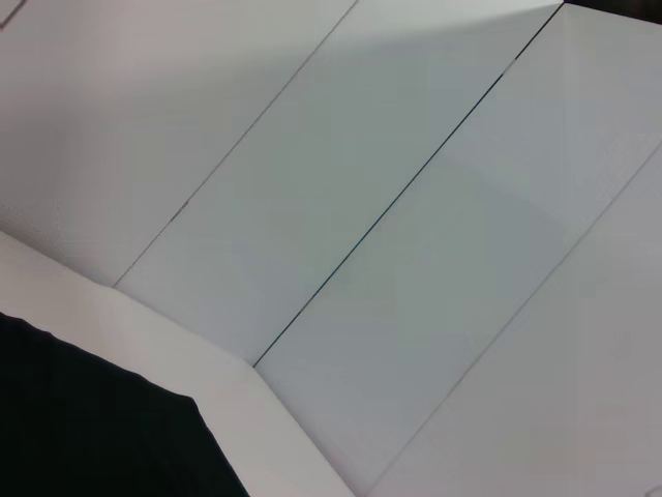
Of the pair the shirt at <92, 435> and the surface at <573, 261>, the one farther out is the surface at <573, 261>.
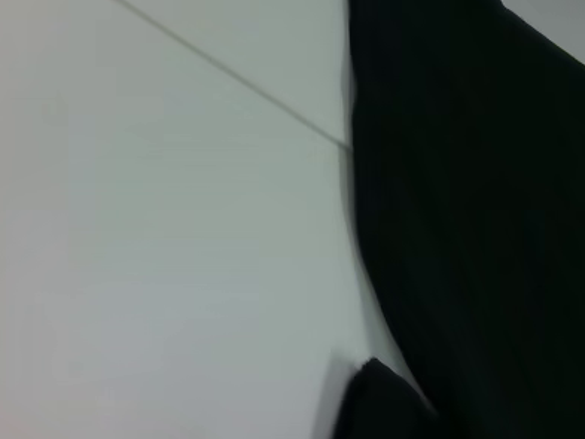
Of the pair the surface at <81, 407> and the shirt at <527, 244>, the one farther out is the shirt at <527, 244>.
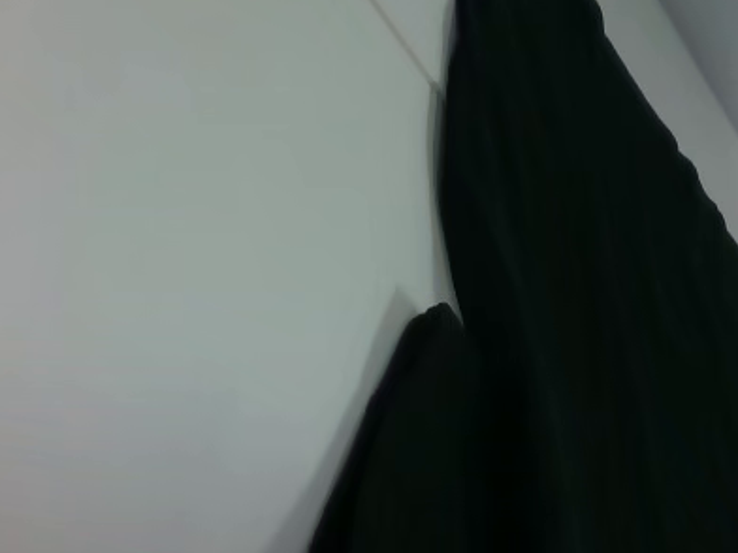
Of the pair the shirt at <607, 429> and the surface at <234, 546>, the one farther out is the shirt at <607, 429>.
